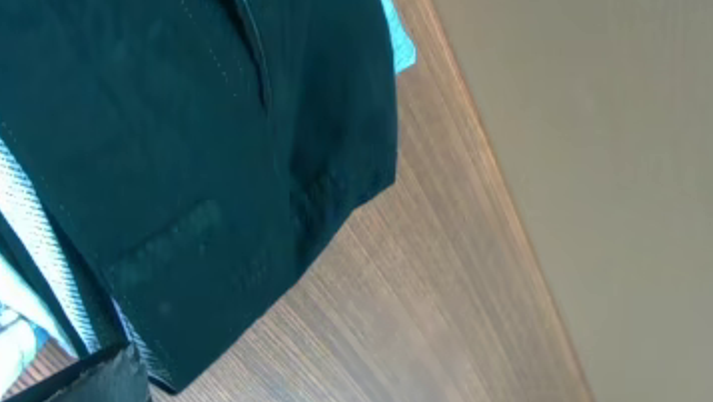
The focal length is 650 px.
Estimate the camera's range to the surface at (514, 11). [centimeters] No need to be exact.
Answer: Approx. 45 centimeters
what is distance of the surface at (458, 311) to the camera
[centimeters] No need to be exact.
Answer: Approx. 54 centimeters
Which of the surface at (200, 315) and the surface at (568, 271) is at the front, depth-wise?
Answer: The surface at (200, 315)
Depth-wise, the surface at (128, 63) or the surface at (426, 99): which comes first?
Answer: The surface at (128, 63)
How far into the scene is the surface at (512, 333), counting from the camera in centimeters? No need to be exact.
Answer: Approx. 61 centimeters
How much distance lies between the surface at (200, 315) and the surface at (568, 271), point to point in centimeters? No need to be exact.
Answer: Approx. 44 centimeters
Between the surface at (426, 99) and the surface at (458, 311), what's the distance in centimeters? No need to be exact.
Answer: Approx. 18 centimeters
